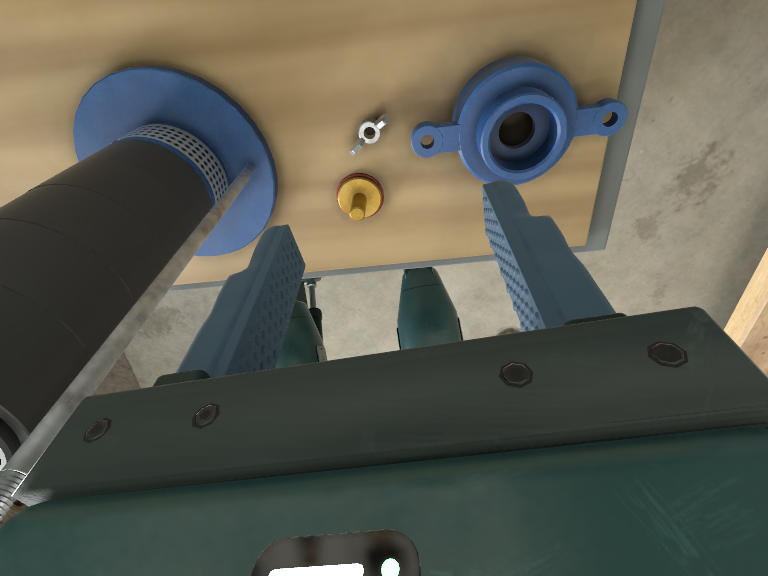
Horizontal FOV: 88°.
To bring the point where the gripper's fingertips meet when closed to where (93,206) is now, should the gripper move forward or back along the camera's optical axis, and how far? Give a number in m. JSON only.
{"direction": "forward", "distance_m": 0.043}

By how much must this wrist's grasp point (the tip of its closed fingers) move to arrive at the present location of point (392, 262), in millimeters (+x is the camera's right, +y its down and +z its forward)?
(7, -1, 219)

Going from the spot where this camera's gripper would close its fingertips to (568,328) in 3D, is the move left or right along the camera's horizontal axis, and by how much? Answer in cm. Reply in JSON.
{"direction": "right", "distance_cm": 2.8}

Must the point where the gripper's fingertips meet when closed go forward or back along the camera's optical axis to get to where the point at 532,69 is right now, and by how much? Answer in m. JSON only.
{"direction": "forward", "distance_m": 0.094}

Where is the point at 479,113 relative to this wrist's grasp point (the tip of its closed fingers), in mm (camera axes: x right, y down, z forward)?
(61, -91, 110)

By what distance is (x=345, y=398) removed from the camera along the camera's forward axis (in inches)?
2.46

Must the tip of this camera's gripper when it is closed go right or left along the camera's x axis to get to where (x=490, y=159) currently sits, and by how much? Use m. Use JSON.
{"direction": "right", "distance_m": 0.069}

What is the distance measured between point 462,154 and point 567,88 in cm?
7.4

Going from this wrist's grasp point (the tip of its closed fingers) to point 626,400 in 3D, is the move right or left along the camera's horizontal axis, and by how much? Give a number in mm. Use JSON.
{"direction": "right", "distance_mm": 30}

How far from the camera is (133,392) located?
75 millimetres

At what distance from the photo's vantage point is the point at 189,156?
268 millimetres

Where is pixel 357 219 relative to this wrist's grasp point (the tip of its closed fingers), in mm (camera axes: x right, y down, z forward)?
(-22, -30, 154)

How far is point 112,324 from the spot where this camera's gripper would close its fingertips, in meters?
0.136

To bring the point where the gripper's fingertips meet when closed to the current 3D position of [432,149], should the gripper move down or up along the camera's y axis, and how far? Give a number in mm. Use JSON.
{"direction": "up", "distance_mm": 73}

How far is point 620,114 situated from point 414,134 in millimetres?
134

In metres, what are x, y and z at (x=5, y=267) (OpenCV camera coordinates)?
(-0.144, -0.008, 0.151)

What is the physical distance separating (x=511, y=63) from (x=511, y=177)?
0.227 feet

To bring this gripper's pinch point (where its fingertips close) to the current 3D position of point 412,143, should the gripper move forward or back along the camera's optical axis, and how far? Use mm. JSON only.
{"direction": "forward", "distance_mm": 122}

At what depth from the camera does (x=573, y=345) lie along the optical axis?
0.061m

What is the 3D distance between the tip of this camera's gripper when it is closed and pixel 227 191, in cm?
15.6
